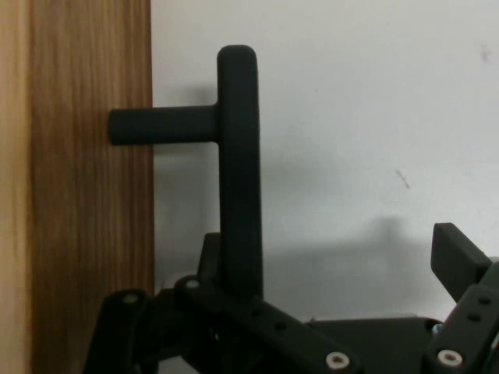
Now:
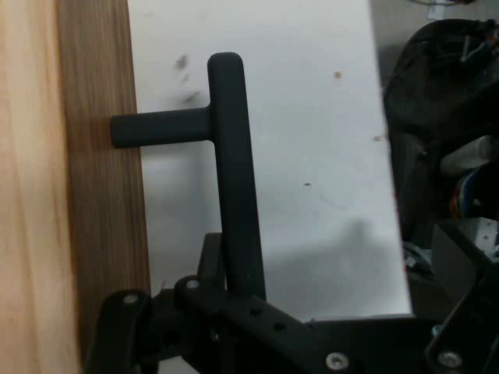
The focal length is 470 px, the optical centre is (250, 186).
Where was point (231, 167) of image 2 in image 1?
moved
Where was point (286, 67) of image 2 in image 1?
out of view
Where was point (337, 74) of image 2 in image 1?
out of view
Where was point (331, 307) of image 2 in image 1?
out of view
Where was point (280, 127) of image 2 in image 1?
out of view
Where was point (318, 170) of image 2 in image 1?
out of view
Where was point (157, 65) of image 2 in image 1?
out of view
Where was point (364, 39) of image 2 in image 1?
out of view
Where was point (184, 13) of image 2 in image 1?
out of view
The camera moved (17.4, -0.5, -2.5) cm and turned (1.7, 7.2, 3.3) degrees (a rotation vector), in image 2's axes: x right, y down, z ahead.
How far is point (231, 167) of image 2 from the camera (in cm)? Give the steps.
Same point in image 1: it moved, so can't triangulate
Estimated depth ≈ 15.4 cm
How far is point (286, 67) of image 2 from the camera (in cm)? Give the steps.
Same point in image 1: out of view, so can't triangulate
Estimated depth ≈ 24.1 cm
